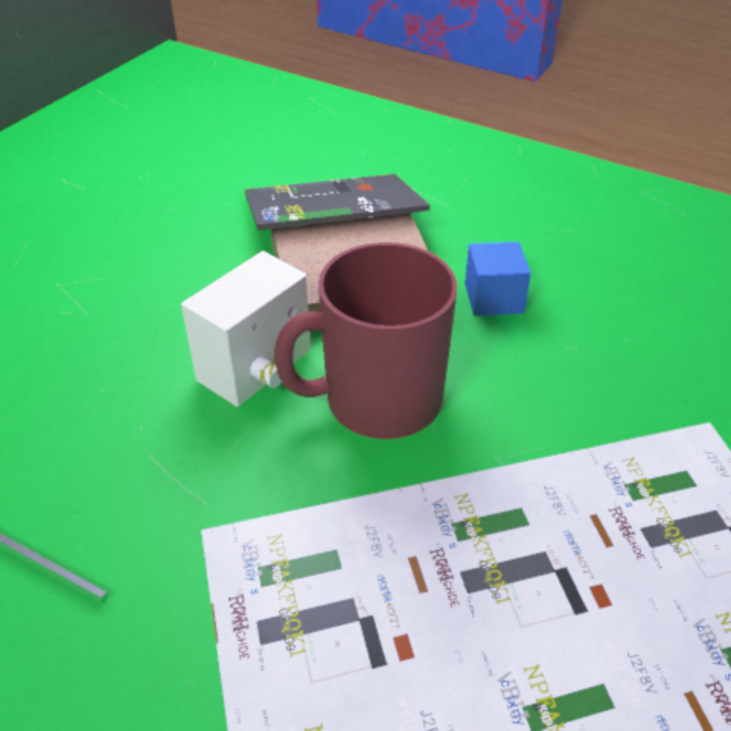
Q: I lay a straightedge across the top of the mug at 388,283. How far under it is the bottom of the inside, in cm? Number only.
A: 8
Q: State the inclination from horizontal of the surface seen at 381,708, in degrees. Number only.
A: 0
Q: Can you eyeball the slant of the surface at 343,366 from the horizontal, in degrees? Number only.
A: 88
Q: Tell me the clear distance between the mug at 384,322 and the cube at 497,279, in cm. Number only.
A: 6
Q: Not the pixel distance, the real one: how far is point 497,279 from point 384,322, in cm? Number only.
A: 8
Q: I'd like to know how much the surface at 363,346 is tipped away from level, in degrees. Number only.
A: 89
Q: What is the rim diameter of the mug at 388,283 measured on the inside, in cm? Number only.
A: 7
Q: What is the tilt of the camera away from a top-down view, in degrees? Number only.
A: 46
